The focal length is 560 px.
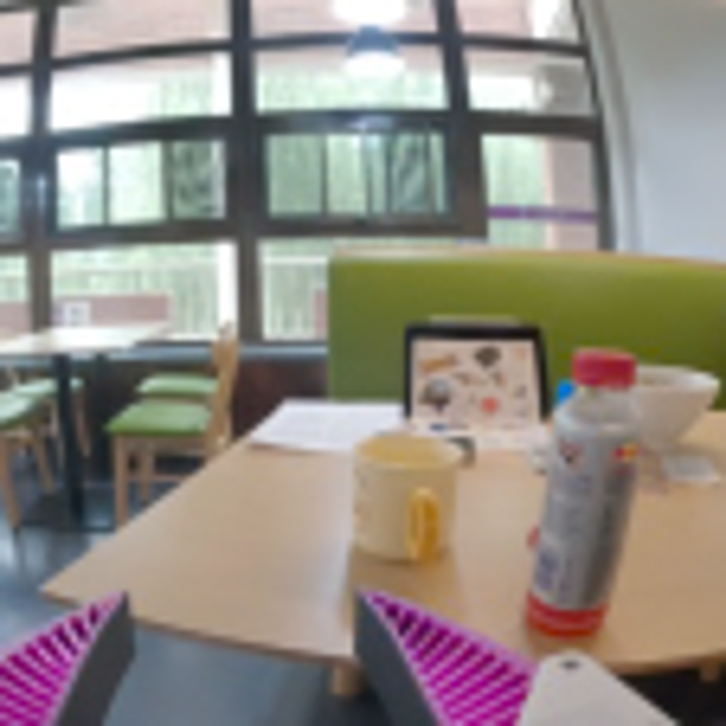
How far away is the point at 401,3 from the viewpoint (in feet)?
5.901

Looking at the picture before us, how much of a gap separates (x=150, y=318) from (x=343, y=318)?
2015 mm

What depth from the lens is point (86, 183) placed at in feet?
9.423

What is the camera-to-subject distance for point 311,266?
310.0 centimetres

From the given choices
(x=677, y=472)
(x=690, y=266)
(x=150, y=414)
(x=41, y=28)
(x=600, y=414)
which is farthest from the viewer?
(x=41, y=28)

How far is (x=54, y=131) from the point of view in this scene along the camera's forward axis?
276.1cm

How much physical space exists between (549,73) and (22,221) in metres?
3.272

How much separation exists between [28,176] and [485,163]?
8.718ft

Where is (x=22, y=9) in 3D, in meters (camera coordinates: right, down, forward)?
(-2.001, -2.306, 2.523)

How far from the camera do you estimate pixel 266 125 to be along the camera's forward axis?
2925mm

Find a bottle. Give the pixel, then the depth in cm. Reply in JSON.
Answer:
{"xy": [581, 504], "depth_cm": 29.0}

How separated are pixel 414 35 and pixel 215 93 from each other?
121.0 centimetres

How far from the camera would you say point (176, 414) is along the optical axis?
2.039 metres

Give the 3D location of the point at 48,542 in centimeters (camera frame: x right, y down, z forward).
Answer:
(-115.2, 67.9, 178.1)

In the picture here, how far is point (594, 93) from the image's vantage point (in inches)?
113.77

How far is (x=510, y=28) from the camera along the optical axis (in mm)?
2845

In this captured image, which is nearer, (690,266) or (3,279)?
(690,266)

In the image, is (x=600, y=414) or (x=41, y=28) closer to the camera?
(x=600, y=414)
